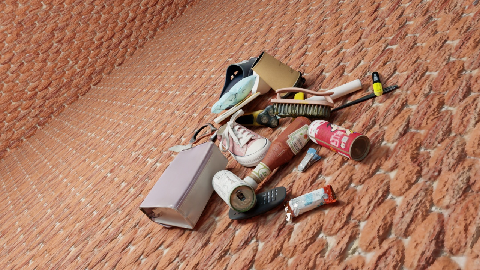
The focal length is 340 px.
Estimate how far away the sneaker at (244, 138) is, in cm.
88.5
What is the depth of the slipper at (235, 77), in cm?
118.6
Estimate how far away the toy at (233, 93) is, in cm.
104.6
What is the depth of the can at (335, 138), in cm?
71.6
